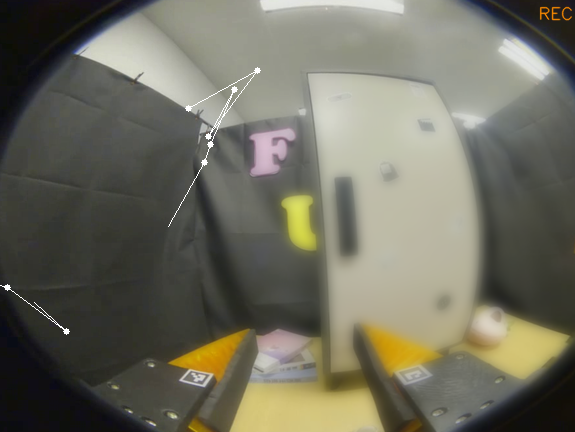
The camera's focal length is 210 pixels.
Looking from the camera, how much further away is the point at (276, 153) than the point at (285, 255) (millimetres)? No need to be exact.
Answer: 193 mm
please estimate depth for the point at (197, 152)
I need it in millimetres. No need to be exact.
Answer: 1157 mm
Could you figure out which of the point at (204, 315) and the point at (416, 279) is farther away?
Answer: the point at (204, 315)
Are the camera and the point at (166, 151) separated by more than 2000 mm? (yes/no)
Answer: no
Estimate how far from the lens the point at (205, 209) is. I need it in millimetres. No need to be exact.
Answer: 1042 mm
